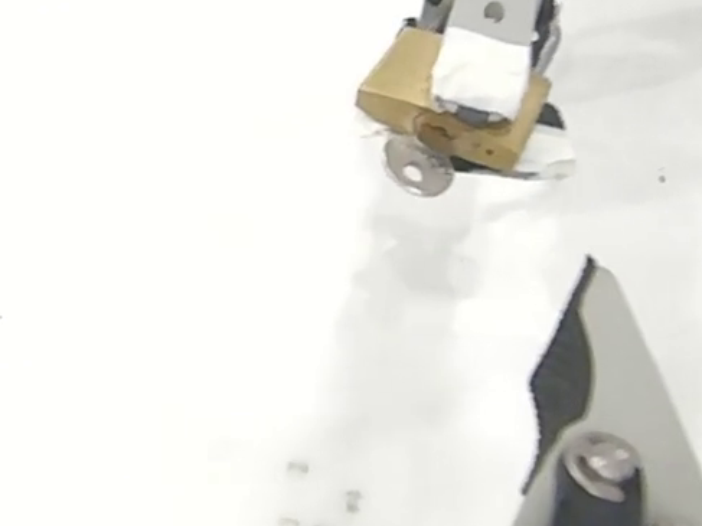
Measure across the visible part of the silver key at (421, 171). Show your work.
Real size ≈ 2.0 cm
Endpoints: (385, 147), (446, 188)
Size in the image = √((446 − 385)² + (188 − 147)²) = 73 px
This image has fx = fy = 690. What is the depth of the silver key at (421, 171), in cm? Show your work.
Depth = focal length × real size / size in the image = 690 × 2.0 / 73 = 18.9 cm
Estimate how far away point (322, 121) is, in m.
0.436
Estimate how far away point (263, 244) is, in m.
0.375
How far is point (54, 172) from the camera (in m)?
0.446
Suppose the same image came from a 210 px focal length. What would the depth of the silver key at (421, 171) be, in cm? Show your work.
Depth = focal length × real size / size in the image = 210 × 2.0 / 73 = 5.8 cm
